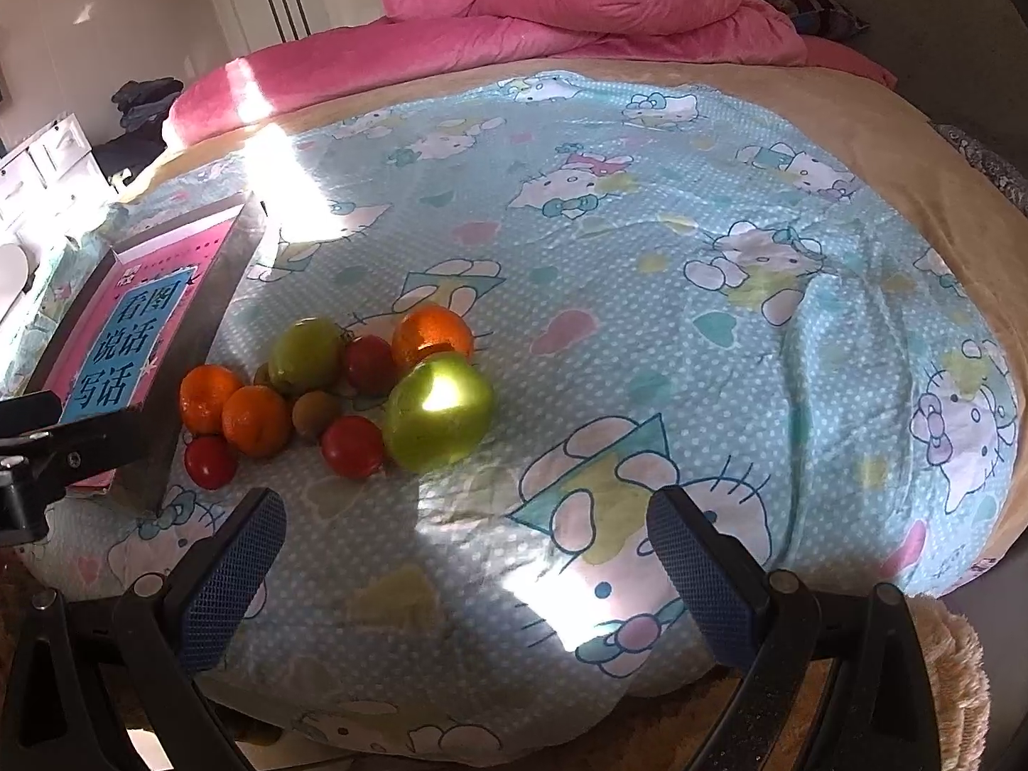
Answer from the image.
**Question:** Need depth of the tray from the camera. Answer in centimeters.
**Answer:** Approx. 29 cm

**Question:** narrower than 2 cm, the tomato? (Y/N)
**Answer:** N

**Question:** Let me know the depth of the tomato. Answer in centimeters.
**Answer:** Approx. 19 cm

